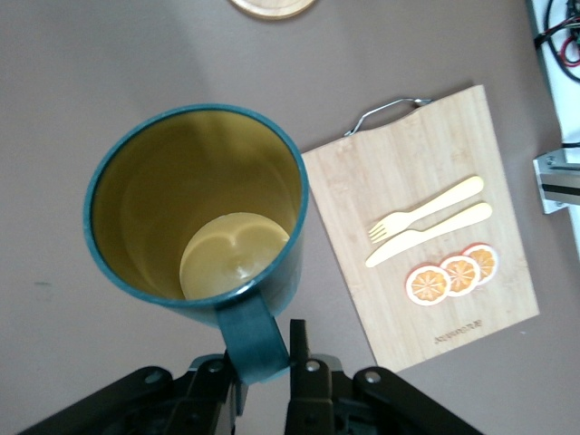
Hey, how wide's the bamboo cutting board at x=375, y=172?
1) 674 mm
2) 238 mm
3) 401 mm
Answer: 2
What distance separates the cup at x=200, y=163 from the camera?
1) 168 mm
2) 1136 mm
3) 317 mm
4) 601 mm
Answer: 1
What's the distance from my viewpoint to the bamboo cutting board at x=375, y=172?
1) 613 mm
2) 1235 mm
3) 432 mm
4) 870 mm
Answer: 3
